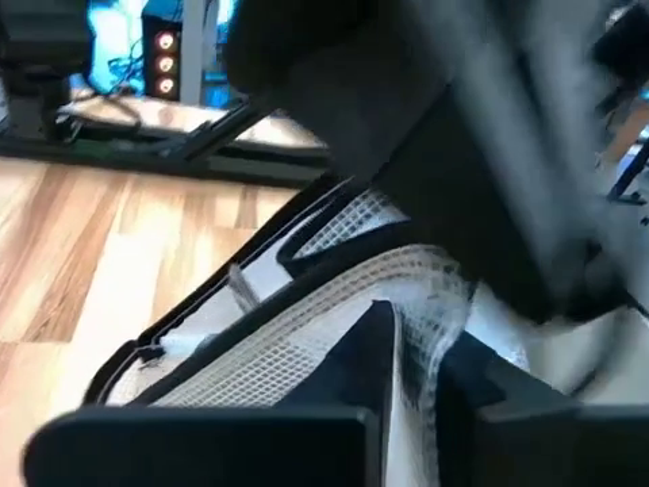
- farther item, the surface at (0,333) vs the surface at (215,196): the surface at (215,196)
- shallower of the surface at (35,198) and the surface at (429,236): the surface at (429,236)
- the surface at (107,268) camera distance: 38 cm
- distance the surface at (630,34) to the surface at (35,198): 47 cm
